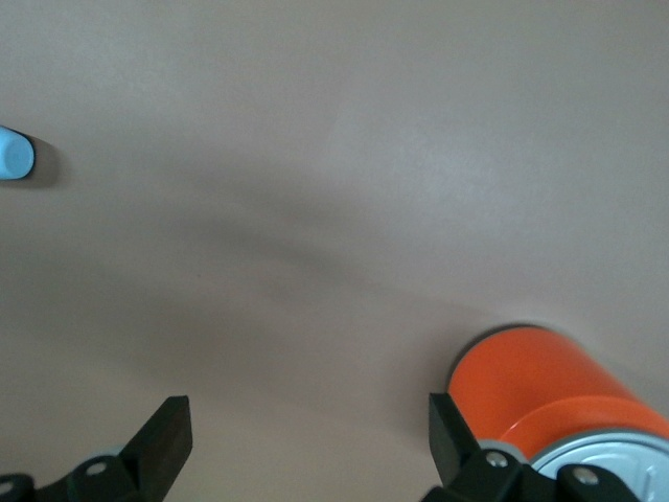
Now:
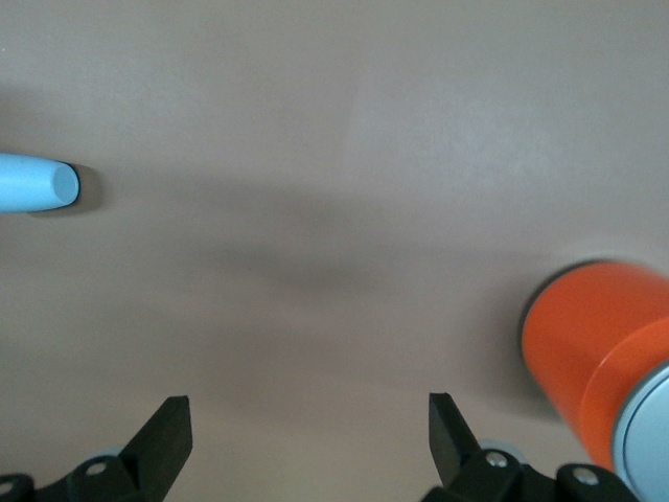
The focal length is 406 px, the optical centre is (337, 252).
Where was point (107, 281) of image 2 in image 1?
[48, 262]
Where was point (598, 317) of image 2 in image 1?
[516, 382]
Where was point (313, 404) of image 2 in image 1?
[241, 417]
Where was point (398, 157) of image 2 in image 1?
[363, 194]
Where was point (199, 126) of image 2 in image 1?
[172, 125]
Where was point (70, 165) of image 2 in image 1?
[27, 138]
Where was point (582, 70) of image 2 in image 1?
[543, 148]
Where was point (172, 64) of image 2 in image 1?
[155, 58]
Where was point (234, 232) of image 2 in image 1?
[190, 237]
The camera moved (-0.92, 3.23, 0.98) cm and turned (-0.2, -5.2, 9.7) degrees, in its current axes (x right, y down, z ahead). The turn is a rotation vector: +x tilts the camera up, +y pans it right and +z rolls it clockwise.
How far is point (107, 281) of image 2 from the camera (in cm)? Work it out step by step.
Same point in image 1: (48, 262)
Lens distortion: small
With the camera's turn undone = (48, 262) rotated by (0.2, 5.2, -9.7) degrees = (105, 303)
Shift in y = 303 - 281 = 22 px
Pixels from centre = 303 - 252 = 51 px
Depth = (focal length × move down - pixels from centre × move ahead) / shift = (406 × 3.23 - 51 × 0.98) / 22 = (1311.38 - 49.98) / 22 = 1261.4 / 22 = 57.3 cm
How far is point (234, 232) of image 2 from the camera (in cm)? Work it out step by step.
Same point in image 1: (190, 237)
Lens distortion: small
With the camera's turn undone = (190, 237) rotated by (0.2, 5.2, -9.7) degrees = (230, 257)
Shift in y = 257 - 232 = 25 px
Pixels from centre = 257 - 252 = 5 px
Depth = (focal length × move down - pixels from centre × move ahead) / shift = (406 × 3.23 - 5 × 0.98) / 25 = (1311.38 - 4.9) / 25 = 1306.48 / 25 = 52.3 cm
